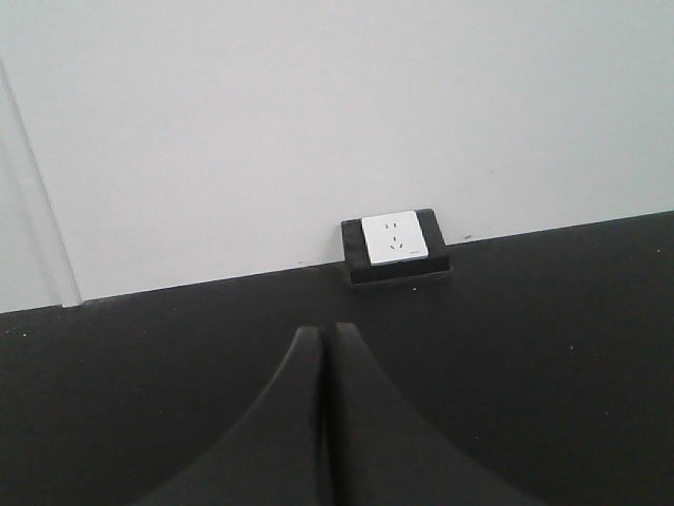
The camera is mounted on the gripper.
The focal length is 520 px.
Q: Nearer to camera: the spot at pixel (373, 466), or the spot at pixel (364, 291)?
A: spot at pixel (373, 466)
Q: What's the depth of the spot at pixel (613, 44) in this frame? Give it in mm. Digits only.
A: 742
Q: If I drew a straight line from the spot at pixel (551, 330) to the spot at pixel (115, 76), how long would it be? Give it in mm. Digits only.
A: 634
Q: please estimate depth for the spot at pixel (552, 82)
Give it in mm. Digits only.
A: 755
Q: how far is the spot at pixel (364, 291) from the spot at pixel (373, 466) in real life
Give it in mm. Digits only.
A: 656
